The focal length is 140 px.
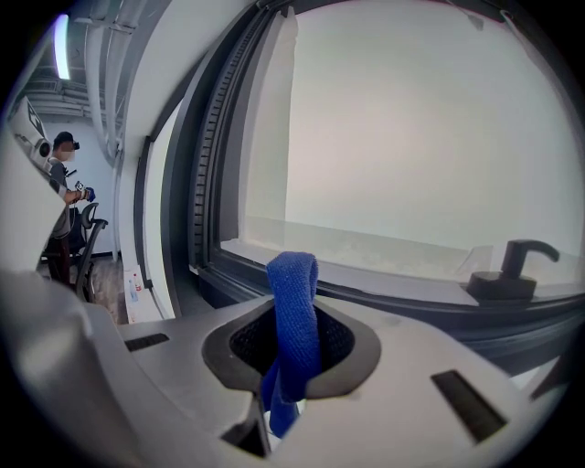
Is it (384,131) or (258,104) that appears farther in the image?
(258,104)

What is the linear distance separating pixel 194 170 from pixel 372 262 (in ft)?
0.901

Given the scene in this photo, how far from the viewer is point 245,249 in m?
0.202

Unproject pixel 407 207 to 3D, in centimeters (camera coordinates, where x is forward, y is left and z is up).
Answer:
(12.5, -12.3, 2.6)

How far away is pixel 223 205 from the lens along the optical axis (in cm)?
19.8

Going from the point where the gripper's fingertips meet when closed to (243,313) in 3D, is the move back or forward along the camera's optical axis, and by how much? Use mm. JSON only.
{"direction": "back", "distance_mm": 34}

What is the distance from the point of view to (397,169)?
0.412 ft

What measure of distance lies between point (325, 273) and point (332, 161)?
13.5 centimetres

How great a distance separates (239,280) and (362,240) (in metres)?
0.154

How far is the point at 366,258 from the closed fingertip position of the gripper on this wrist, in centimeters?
10.3

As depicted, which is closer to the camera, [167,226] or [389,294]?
[389,294]

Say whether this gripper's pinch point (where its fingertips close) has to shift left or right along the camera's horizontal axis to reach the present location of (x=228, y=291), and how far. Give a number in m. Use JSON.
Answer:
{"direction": "left", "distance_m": 0.072}

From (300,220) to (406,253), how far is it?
0.446 ft

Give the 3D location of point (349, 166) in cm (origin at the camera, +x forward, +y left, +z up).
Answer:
(15.1, -6.7, 7.7)

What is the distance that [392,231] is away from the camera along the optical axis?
13.4 centimetres

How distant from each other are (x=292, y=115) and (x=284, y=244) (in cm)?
20.3

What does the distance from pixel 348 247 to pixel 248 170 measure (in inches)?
8.04

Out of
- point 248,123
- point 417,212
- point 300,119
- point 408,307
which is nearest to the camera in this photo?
point 408,307

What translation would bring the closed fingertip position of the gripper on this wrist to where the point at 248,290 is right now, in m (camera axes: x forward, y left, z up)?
(0.035, 0.044, -0.013)

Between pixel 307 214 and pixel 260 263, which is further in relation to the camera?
pixel 307 214

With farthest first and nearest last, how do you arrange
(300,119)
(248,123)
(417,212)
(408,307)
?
(248,123)
(300,119)
(417,212)
(408,307)

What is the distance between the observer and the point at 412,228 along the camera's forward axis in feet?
0.404

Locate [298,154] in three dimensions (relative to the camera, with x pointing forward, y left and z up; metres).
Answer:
(0.181, -0.006, 0.109)

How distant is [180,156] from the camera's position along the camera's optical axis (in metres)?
0.160

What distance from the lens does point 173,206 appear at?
0.545ft

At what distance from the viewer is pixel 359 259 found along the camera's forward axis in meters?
0.153

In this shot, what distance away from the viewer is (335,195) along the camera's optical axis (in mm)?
163
